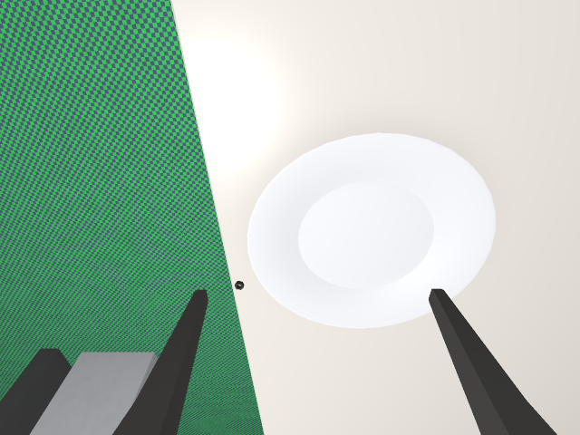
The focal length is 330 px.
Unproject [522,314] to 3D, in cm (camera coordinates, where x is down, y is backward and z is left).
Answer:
(12.0, -41.2, -28.6)

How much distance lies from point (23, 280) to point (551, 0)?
6.966ft

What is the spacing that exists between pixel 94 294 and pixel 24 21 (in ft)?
3.95

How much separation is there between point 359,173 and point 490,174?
12.3cm

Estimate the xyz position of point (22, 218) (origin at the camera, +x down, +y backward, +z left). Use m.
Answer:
(0.006, -1.449, 1.159)

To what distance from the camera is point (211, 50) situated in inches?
10.37

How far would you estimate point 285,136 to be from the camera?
0.982 ft

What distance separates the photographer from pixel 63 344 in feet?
6.35

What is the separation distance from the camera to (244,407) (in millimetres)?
2238

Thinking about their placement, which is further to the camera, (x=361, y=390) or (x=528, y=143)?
(x=361, y=390)

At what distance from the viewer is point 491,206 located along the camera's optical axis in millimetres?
308

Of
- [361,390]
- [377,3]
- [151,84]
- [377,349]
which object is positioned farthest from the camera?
[151,84]

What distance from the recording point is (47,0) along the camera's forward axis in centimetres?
99.8

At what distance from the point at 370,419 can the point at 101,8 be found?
1.27 meters

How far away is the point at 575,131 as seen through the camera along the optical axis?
0.941ft

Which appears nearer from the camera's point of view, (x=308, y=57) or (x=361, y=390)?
(x=308, y=57)

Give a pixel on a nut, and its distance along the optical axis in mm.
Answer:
(239,286), 402 mm

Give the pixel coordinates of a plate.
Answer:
(371,229)

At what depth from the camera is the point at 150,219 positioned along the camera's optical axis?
56.05 inches
